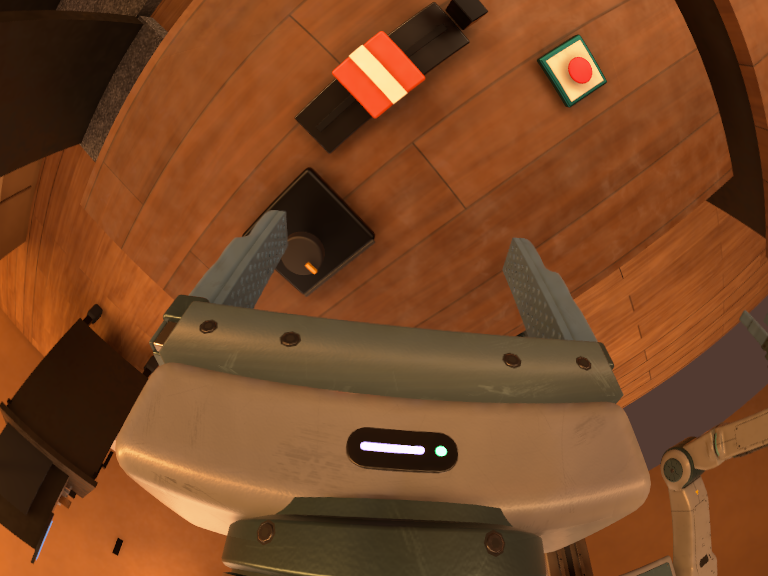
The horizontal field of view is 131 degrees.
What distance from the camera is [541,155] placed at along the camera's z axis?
0.473 metres

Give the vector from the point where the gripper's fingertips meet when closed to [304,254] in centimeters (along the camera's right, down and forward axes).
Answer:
(-12.7, -2.7, 33.7)

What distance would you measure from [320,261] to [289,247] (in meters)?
0.052

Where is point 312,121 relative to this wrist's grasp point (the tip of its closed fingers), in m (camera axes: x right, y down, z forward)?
(-0.112, -0.221, 0.285)

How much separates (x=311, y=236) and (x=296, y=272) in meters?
0.064

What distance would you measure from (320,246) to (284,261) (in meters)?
0.063

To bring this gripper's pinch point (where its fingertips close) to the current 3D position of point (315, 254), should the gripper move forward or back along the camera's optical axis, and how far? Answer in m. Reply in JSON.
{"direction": "forward", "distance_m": 0.336}

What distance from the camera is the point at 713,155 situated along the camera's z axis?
1.366 ft

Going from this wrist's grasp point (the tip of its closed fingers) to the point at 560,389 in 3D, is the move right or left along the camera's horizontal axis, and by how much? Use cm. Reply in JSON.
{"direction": "right", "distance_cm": 3.2}

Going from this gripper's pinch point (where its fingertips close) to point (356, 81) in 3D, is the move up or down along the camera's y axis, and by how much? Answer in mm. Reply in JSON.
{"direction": "up", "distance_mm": 247}

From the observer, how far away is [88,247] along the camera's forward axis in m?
1.448

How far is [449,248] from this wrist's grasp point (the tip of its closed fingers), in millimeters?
426

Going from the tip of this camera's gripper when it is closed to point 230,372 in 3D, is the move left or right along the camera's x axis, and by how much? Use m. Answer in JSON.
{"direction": "left", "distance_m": 0.039}

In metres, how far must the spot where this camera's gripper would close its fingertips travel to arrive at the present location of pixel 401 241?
0.411

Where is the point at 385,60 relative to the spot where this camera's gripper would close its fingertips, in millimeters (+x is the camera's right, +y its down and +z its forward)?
(-5, -271, 206)

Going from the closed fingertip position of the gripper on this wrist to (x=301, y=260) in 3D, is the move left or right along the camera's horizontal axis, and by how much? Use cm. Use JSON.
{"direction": "left", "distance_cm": 13.3}

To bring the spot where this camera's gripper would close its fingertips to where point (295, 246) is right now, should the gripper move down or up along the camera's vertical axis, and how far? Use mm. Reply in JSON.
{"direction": "up", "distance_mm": 39}

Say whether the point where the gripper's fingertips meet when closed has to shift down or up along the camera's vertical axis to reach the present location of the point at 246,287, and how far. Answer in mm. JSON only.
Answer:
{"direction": "down", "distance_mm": 23}

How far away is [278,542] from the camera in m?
0.035

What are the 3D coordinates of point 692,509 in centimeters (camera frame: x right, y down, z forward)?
(63.9, 45.9, 37.4)
